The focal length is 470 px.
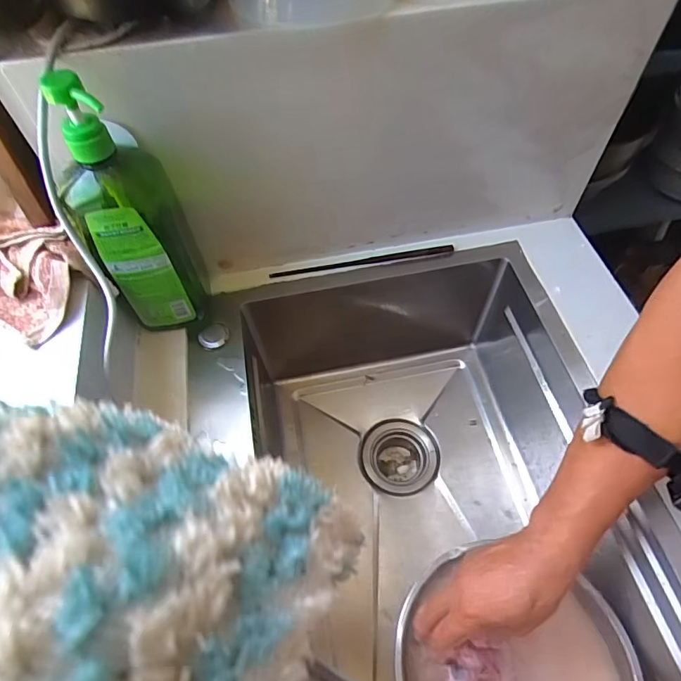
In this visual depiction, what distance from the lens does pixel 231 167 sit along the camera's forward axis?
0.504 meters

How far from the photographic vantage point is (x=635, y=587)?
485 millimetres

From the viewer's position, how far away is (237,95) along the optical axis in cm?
42.2

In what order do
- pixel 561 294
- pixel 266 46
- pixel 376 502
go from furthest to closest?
pixel 376 502 → pixel 561 294 → pixel 266 46

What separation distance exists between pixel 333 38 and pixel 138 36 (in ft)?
0.523

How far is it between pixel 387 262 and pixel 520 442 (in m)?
0.326

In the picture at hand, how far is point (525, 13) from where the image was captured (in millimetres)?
424

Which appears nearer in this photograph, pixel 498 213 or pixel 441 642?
pixel 441 642

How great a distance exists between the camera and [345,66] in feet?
1.380

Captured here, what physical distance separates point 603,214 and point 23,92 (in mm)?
1199

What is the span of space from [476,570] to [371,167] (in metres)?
0.436

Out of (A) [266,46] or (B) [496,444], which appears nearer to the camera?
(A) [266,46]

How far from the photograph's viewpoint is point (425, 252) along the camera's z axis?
2.049 feet

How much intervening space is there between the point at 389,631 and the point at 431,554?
10.7 centimetres

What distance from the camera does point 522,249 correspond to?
628 millimetres

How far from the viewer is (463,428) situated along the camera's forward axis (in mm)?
712

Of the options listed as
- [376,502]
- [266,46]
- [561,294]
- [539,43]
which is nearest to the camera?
[266,46]

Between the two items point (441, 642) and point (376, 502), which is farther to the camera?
point (376, 502)

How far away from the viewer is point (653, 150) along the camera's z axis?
108.0 centimetres

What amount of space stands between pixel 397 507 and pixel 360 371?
21.5cm

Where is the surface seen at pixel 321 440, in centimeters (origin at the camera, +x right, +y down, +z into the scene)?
(-2.9, 15.1, 71.1)

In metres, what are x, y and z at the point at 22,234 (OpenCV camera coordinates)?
(-0.314, -0.105, 0.462)

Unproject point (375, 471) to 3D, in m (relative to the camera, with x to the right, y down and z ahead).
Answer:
(0.052, 0.194, 0.692)
